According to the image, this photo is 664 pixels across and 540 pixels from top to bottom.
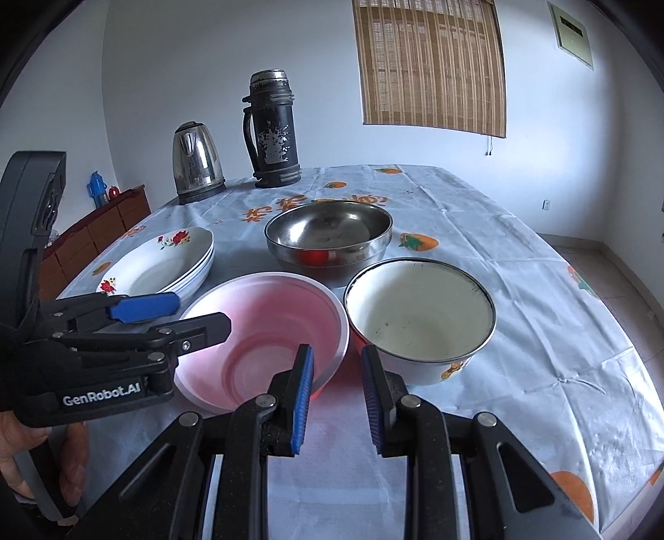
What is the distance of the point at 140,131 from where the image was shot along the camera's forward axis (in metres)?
1.543

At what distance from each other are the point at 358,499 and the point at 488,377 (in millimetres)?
126

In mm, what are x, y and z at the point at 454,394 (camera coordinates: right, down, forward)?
(83, 75, 153)

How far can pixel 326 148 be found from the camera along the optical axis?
169.9cm

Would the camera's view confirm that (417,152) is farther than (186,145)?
Yes

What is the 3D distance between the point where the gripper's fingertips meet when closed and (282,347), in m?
0.076

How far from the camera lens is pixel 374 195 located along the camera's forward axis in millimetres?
498

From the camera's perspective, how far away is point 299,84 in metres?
1.403

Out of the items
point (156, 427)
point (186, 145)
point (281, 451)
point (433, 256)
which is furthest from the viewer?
point (186, 145)

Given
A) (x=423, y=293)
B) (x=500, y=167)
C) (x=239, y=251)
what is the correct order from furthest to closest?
1. (x=500, y=167)
2. (x=239, y=251)
3. (x=423, y=293)

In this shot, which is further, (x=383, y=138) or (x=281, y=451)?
(x=383, y=138)

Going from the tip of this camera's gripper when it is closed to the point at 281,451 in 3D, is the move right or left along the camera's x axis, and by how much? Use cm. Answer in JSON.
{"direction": "left", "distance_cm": 1.7}

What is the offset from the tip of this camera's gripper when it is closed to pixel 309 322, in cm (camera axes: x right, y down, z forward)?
(-1.9, -1.1, 4.9)

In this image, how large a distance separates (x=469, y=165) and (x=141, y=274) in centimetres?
212.7

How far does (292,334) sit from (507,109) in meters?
2.295

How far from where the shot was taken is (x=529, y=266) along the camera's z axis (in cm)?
26.6

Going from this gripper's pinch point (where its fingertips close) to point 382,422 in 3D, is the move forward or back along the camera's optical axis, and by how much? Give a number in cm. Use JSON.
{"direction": "back", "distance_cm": 5.7}

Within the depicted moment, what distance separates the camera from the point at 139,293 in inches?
10.53

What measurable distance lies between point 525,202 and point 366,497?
2495mm

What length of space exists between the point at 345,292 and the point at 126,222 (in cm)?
254.4

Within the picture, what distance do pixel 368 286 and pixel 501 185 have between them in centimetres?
219.4

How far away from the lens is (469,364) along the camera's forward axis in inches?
6.71

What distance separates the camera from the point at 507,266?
26.9 centimetres

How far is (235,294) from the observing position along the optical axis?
183 mm

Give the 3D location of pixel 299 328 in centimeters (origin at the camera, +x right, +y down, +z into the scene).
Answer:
(-2.6, 3.1, 18.5)

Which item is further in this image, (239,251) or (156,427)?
(239,251)

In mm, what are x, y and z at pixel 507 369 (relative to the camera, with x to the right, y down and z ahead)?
(136, 66, 159)
